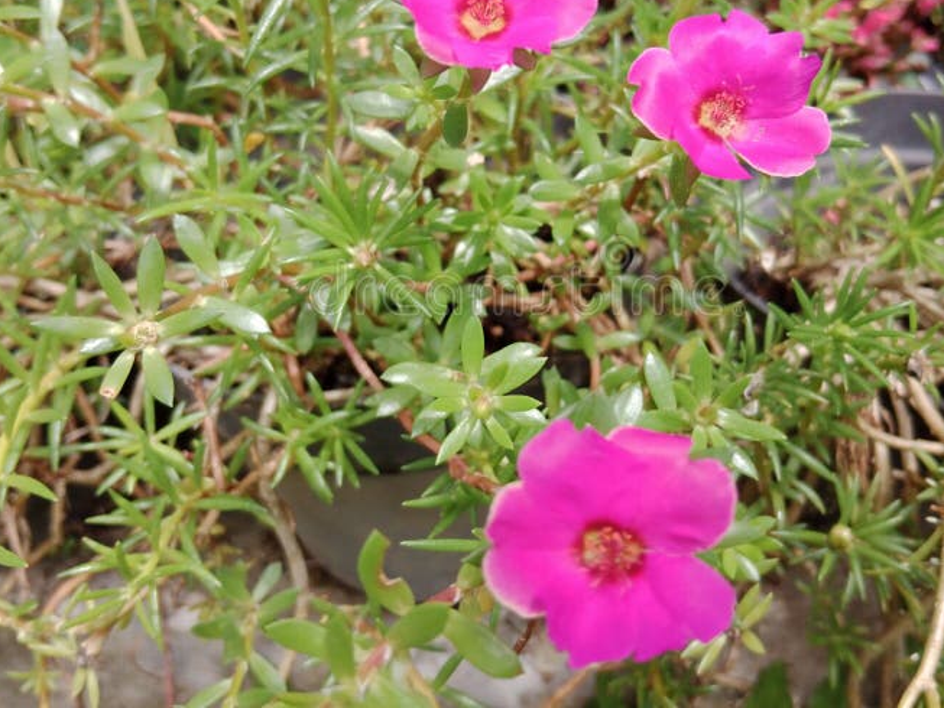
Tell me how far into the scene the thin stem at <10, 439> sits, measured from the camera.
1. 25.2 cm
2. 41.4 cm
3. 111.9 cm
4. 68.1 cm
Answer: 1
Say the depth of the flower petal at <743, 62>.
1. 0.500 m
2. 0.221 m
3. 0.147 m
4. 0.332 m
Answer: 2
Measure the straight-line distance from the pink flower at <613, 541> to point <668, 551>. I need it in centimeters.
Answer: 0.9 cm
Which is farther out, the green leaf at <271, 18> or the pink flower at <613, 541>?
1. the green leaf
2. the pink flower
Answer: 1
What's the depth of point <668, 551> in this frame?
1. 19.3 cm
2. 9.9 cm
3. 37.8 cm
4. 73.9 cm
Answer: 1
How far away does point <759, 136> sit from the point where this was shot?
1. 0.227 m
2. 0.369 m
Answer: 1
